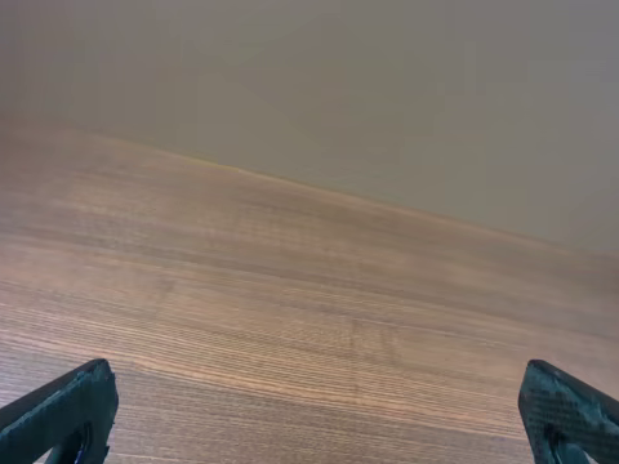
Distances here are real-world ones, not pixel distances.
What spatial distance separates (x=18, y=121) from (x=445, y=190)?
59.5 cm

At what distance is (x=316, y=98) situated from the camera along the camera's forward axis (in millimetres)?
554

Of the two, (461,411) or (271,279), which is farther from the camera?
(271,279)

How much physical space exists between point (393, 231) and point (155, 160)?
33.1cm

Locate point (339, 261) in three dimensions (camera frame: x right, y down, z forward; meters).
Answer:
(0.034, 0.032, 0.466)

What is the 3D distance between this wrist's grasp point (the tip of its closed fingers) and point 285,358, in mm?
241

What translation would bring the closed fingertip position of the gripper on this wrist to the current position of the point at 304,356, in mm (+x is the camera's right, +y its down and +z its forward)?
(-5, 65, 239)

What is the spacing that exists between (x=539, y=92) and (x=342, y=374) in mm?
457

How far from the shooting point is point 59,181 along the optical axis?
46.3cm

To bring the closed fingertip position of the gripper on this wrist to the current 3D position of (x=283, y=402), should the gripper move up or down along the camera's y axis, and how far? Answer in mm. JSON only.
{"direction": "down", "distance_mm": 86}

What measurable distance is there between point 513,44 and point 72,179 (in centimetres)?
54.8

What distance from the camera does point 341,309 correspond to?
1.292 ft

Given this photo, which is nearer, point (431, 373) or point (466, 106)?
point (431, 373)

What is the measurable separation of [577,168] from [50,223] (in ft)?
2.185

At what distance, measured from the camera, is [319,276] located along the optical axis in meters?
0.432

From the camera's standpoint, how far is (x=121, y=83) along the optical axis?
55.1 cm

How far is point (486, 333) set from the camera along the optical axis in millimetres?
418

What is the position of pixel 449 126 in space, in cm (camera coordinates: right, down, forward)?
(19.2, -14.4, 56.7)

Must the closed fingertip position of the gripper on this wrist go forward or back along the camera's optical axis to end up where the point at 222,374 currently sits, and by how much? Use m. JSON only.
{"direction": "forward", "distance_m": 0.205}

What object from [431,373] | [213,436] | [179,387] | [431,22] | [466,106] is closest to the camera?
[213,436]

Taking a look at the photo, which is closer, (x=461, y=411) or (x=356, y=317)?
(x=461, y=411)

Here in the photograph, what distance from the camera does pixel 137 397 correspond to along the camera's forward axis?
270 mm

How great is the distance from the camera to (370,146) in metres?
0.585

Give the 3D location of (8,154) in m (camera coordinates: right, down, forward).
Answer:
(-0.343, -0.089, 0.484)

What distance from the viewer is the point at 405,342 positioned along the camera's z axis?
37.8cm

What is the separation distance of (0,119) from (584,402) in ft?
2.244

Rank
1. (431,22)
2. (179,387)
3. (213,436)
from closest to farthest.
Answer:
1. (213,436)
2. (179,387)
3. (431,22)
